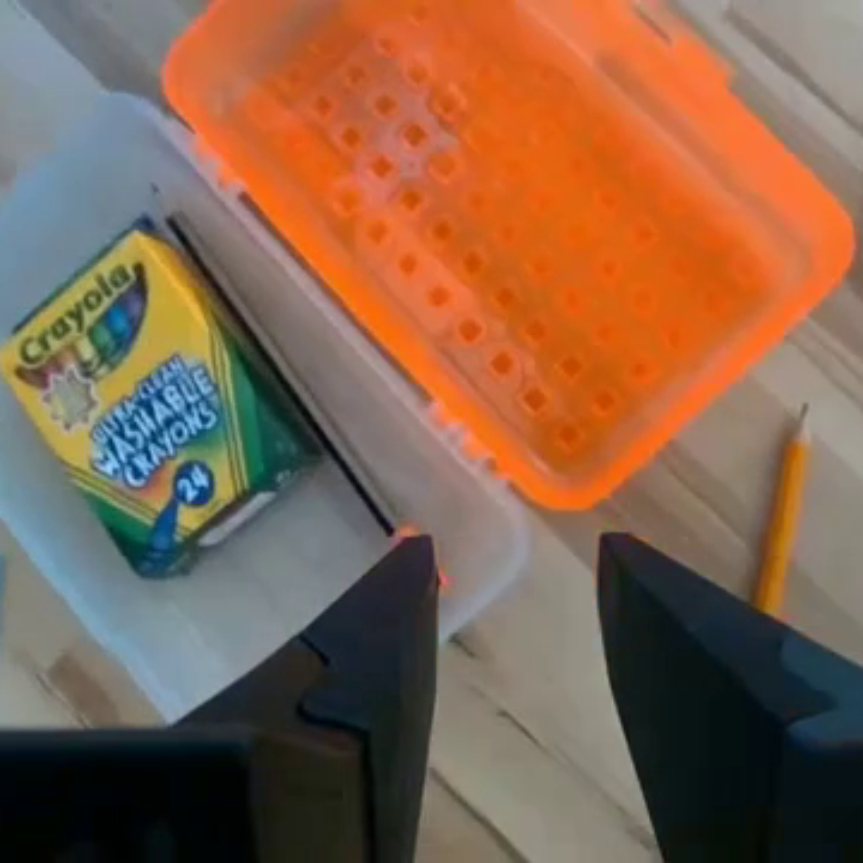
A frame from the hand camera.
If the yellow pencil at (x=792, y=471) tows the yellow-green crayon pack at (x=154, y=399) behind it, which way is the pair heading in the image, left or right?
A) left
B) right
B)
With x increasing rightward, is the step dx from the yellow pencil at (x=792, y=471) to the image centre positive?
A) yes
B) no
B)
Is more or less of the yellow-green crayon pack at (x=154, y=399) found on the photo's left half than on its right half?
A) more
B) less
A)
